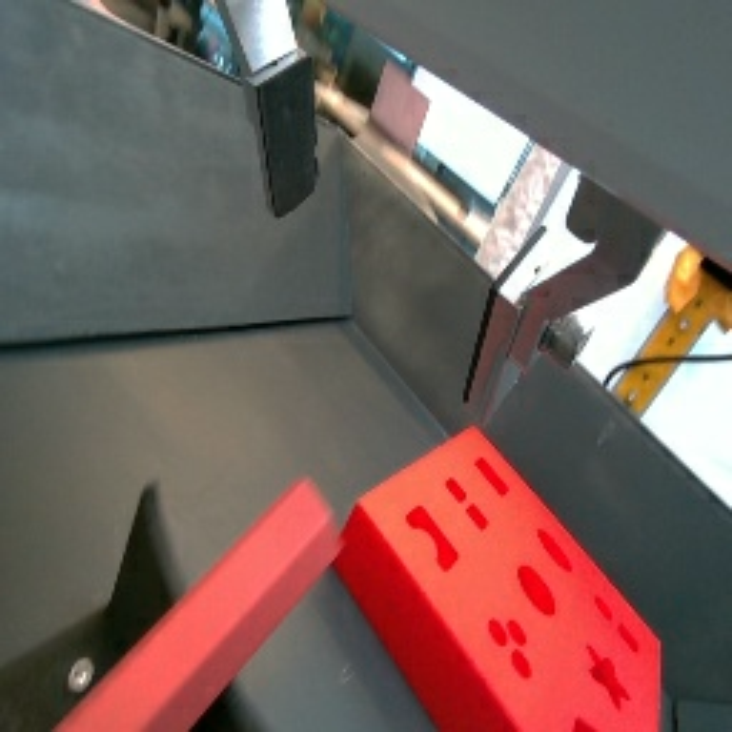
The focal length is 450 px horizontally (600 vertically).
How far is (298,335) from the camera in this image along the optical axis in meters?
0.530

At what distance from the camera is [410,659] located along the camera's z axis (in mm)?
303

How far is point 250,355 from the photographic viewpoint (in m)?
0.454

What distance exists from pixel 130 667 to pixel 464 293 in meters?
0.487

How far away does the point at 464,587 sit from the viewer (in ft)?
1.039

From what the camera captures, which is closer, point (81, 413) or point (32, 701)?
point (32, 701)

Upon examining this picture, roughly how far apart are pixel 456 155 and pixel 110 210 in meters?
2.095

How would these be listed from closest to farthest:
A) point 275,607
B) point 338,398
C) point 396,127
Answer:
point 275,607
point 338,398
point 396,127

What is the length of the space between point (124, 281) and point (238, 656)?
0.283 meters

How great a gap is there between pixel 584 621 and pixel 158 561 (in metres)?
0.339

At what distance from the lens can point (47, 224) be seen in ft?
1.072

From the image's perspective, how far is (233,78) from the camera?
492 mm

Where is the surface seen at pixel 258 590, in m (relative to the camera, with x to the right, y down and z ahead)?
(-0.039, 0.066, 0.174)

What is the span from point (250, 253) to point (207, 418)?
0.175 m

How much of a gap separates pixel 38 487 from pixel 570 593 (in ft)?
1.323

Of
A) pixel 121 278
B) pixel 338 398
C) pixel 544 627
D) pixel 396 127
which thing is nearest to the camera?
pixel 544 627

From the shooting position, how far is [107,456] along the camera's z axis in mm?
295

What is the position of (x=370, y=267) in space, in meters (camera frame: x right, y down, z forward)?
(0.018, -0.104, 0.628)

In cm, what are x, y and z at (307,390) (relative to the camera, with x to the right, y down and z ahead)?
(-5.3, 1.9, 46.8)

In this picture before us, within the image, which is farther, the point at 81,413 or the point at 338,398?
the point at 338,398

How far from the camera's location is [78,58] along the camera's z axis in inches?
14.08

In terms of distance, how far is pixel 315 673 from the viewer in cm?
27.6

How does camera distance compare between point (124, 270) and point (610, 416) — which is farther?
point (610, 416)
